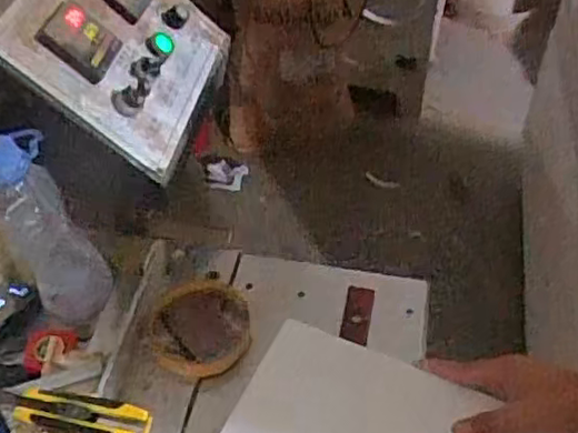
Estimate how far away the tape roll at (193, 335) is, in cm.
73.5
